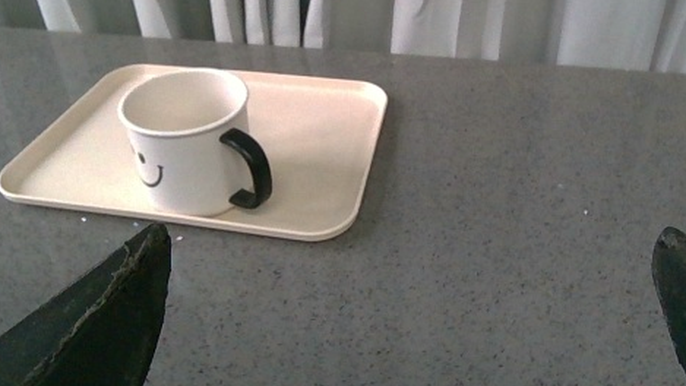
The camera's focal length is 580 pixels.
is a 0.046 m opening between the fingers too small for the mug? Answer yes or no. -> yes
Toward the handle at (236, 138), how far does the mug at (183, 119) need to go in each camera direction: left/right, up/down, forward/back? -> right 0.059 m; down 0.013 m; back 0.068 m
